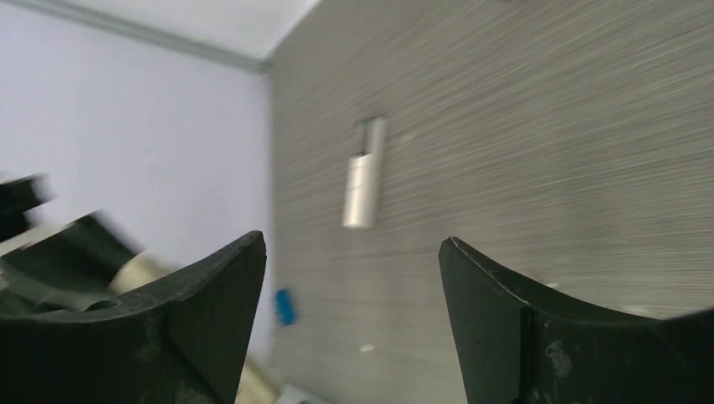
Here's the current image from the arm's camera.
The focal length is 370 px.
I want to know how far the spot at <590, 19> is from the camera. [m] 0.301 metres
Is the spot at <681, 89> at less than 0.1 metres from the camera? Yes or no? no
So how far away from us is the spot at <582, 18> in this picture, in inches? 12.0 inches
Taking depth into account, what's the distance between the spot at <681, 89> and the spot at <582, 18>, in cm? 10.1 centimetres
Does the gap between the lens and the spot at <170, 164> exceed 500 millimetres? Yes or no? yes
